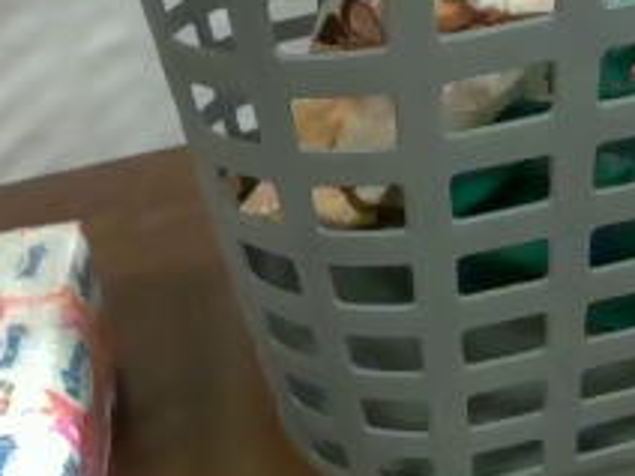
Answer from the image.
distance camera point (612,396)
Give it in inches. 10.5 inches
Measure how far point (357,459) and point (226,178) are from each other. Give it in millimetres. 95 millimetres
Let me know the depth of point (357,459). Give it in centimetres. 28.0 centimetres
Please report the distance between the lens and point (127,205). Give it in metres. 0.561 metres
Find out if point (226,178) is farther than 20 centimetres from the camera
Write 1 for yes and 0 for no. 1
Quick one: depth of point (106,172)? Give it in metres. 0.607 metres
